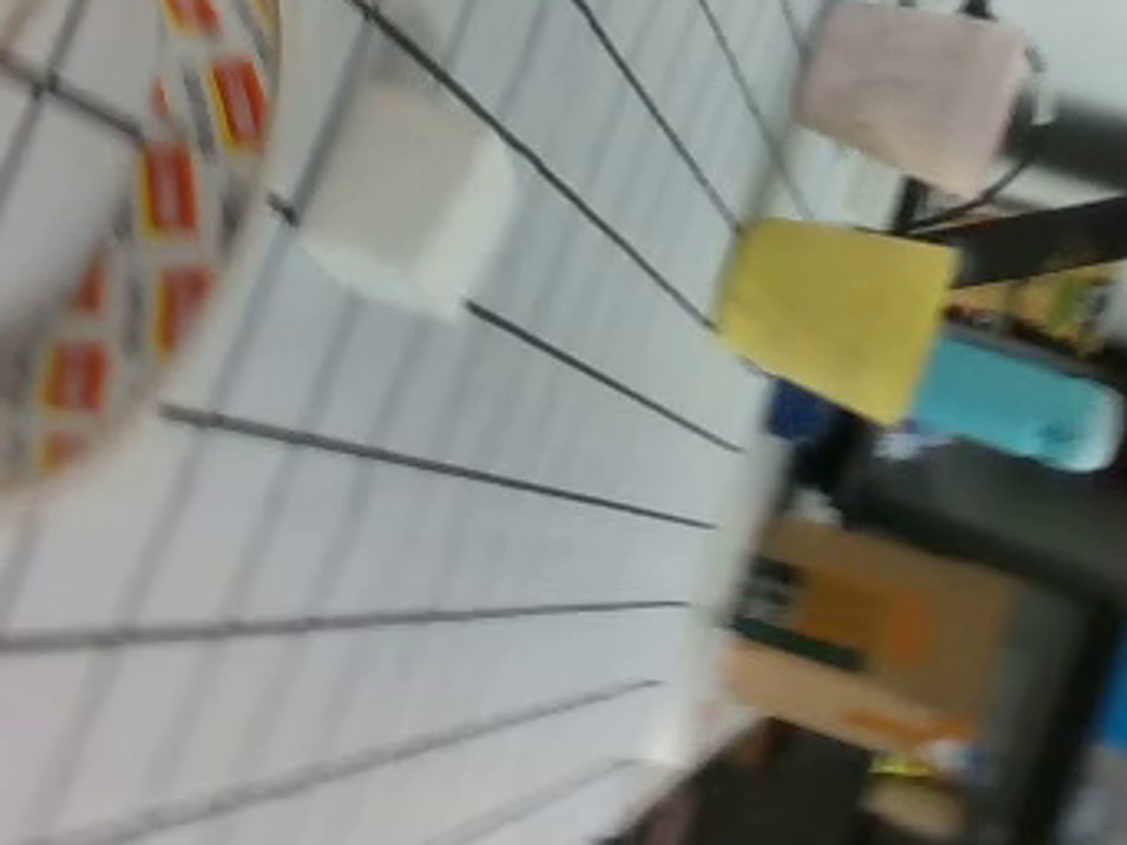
Input: How much jaw opening does the white cube require?
Output: Around 37 millimetres across.
Input: Say the depth of the white cube.
Output: The depth is 367 millimetres.
